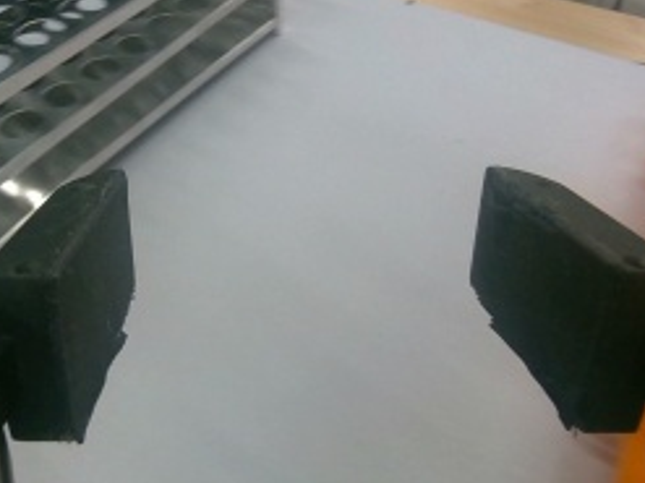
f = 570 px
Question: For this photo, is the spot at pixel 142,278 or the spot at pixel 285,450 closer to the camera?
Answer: That's the spot at pixel 285,450.

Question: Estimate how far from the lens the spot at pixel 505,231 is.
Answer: 96 mm from the camera.

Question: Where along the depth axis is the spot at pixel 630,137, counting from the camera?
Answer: Depth: 296 mm.

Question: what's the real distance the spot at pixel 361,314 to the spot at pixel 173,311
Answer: It comes to 72 mm.

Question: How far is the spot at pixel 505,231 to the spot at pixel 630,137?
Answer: About 239 mm.

